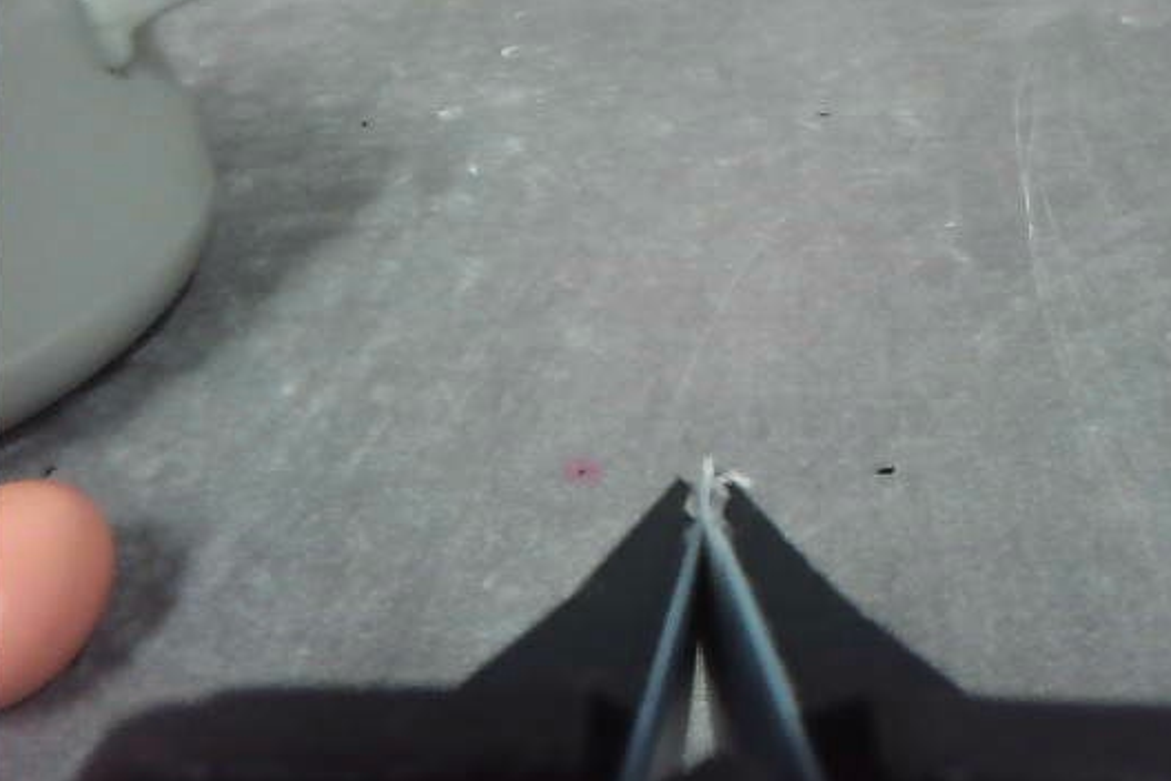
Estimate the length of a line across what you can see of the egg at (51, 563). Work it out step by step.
True span ≈ 4.9 cm
Opposite edges: (51, 480), (51, 680)
Span in pixels = 680 − 480 = 200 px
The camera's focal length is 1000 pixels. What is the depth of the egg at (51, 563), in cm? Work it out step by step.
Distance from the camera = focal length × true span / span in pixels = 1000 × 4.9 / 200 = 24.5 cm
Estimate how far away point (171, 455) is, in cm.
30.1
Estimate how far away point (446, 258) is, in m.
0.39
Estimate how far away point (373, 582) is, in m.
0.26
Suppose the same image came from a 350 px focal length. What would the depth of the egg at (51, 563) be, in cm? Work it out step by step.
Distance from the camera = focal length × true span / span in pixels = 350 × 4.9 / 200 = 8.6 cm
